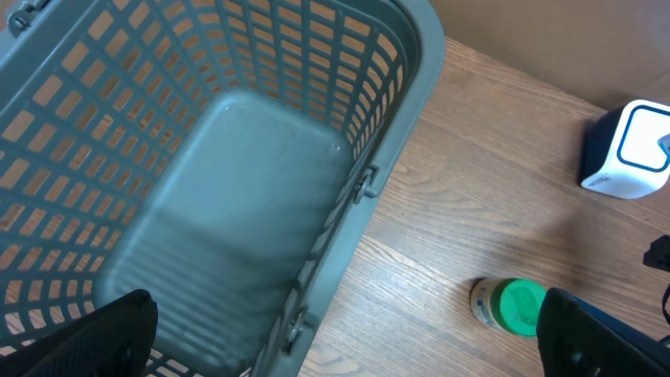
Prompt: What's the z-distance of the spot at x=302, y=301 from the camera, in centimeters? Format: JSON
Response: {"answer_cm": 20.9}

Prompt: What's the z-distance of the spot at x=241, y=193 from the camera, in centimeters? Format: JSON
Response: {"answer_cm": 48.2}

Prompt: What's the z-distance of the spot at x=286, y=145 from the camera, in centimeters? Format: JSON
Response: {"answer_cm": 50.3}

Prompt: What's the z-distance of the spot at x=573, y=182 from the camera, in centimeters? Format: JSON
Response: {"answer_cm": 53.3}

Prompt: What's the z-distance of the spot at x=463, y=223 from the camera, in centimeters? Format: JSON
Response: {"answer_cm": 50.8}

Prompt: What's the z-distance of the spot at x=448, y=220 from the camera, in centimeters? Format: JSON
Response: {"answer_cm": 50.8}

